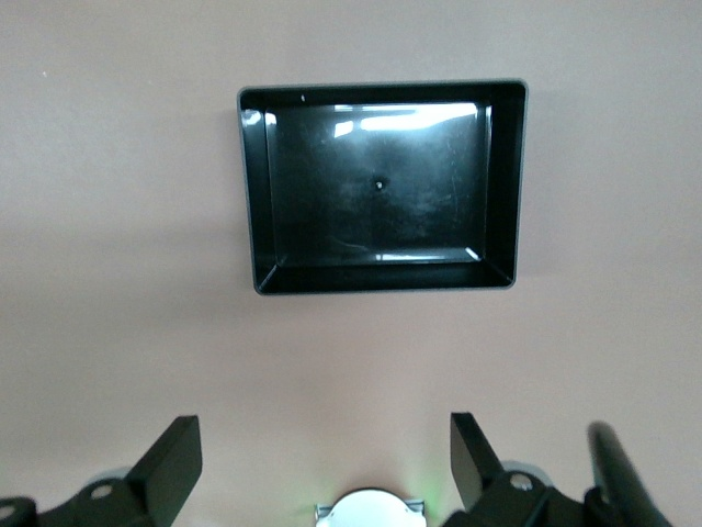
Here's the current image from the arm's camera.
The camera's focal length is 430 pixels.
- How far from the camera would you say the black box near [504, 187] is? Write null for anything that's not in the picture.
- Estimated at 54.5 cm.
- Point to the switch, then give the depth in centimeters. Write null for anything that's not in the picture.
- null
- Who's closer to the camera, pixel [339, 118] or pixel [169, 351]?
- Pixel [339, 118] is nearer.
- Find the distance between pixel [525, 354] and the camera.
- Depth: 64.8 cm.
